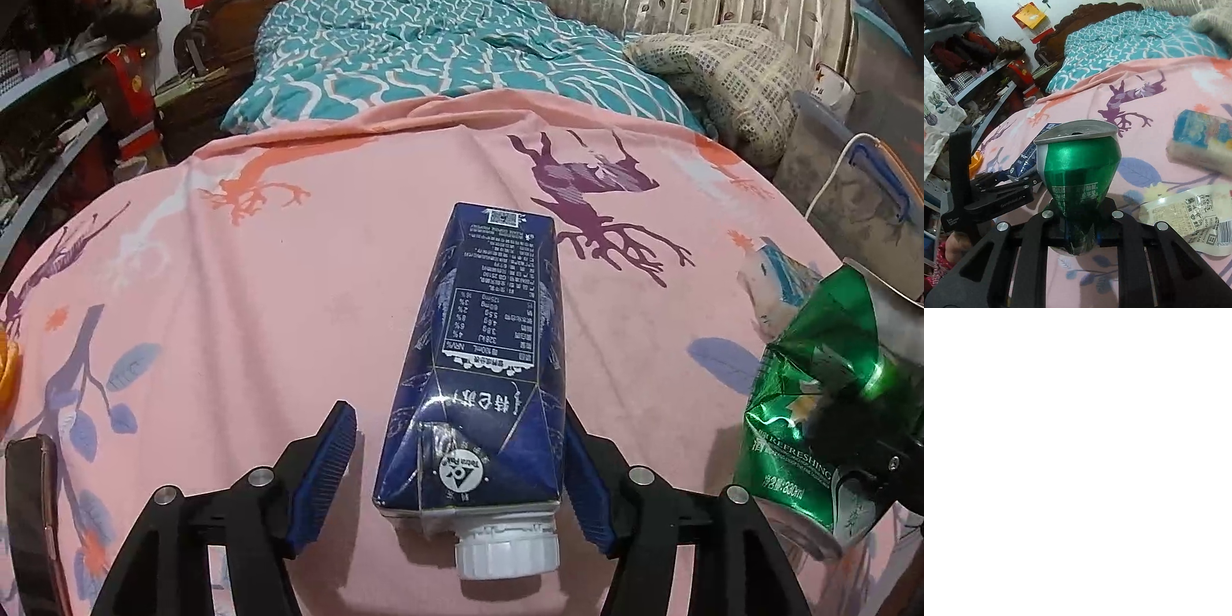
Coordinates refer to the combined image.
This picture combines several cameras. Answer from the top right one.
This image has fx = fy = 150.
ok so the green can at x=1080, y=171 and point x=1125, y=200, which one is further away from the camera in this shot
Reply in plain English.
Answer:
In terms of distance to the camera, between the green can at x=1080, y=171 and point x=1125, y=200 the larger belongs to point x=1125, y=200.
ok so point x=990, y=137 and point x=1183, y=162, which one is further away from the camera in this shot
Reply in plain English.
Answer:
In terms of distance to the camera, between point x=990, y=137 and point x=1183, y=162 the larger belongs to point x=990, y=137.
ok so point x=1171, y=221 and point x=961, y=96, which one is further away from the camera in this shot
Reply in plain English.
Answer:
In terms of distance to the camera, between point x=1171, y=221 and point x=961, y=96 the larger belongs to point x=961, y=96.
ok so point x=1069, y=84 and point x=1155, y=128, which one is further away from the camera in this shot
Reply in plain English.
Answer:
In terms of distance to the camera, between point x=1069, y=84 and point x=1155, y=128 the larger belongs to point x=1069, y=84.
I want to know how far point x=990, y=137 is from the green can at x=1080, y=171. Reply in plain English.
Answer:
The segment joining point x=990, y=137 and the green can at x=1080, y=171 has a length of 28.3 inches.
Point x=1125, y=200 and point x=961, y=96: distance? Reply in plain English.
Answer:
The vector from point x=1125, y=200 to point x=961, y=96 has a length of 57.4 inches.
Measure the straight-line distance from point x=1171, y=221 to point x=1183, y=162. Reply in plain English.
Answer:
The actual distance between point x=1171, y=221 and point x=1183, y=162 is close to 2.9 inches.
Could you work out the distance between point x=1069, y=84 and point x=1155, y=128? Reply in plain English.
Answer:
The distance of point x=1069, y=84 from point x=1155, y=128 is about 17.8 inches.
